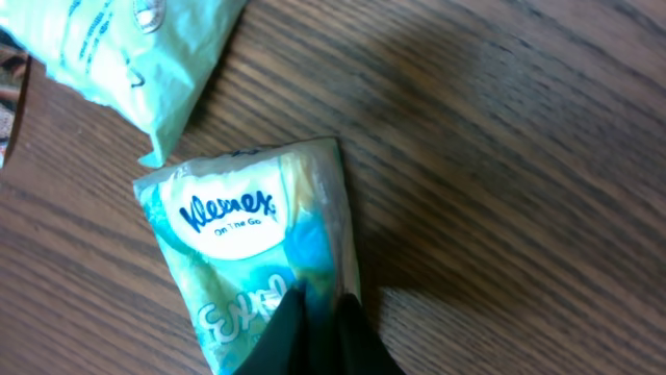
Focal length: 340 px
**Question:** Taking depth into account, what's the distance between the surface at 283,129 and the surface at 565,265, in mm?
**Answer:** I get 87 millimetres.

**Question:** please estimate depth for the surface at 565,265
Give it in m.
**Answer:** It's 0.091 metres away.

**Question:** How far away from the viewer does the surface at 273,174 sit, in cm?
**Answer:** It's roughly 7.7 centimetres from the lens.

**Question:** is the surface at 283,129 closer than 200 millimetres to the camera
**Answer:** Yes

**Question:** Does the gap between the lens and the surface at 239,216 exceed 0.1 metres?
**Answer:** No

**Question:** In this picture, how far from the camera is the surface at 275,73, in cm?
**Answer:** 9.7 centimetres, roughly.

